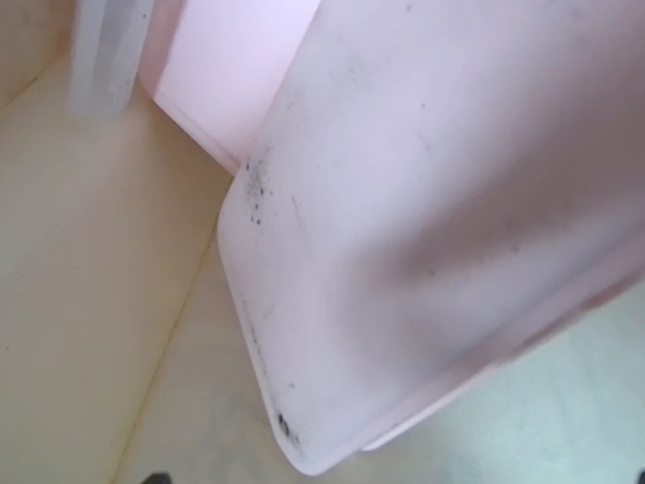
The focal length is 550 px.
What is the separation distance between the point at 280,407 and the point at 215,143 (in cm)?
11.0

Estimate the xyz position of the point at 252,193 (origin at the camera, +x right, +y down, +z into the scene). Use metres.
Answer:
(-0.021, -0.015, 0.180)

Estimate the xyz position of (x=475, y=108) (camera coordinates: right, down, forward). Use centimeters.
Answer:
(3.0, -2.4, 10.2)

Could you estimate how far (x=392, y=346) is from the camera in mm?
131

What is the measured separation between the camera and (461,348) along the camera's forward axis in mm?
114

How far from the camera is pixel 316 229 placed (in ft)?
0.50

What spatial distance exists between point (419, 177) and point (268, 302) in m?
0.08

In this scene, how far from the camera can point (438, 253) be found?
0.12m

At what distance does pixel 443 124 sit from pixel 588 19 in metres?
0.04

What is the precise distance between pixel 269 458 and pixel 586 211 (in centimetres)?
15.1

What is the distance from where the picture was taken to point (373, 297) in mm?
135

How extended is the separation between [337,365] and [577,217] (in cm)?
8.1

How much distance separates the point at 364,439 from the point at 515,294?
6.5 cm

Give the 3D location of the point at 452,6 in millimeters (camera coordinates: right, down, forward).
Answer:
(25, -43, 102)

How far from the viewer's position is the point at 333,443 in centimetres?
15.7

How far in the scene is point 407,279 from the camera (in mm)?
124

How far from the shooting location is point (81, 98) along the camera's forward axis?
22.4 cm

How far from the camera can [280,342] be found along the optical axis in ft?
0.57
